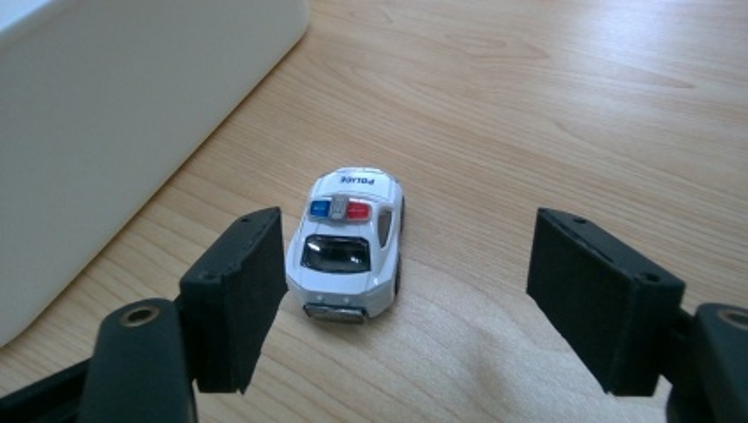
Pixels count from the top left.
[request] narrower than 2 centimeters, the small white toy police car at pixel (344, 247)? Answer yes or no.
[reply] No
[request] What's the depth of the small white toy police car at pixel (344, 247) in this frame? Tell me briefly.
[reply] The small white toy police car at pixel (344, 247) is at a depth of 0.132 meters.
